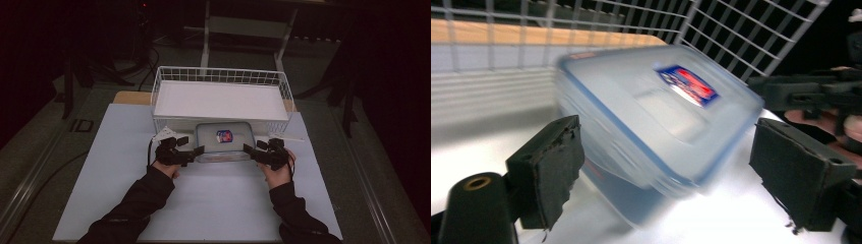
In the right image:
If I'm looking through this camera, how far away is the container at 655,122? -> It's roughly 5.4 inches from the lens.
Before I do anything, I need to know how wide the container at 655,122 is. -> Just about 4.9 inches.
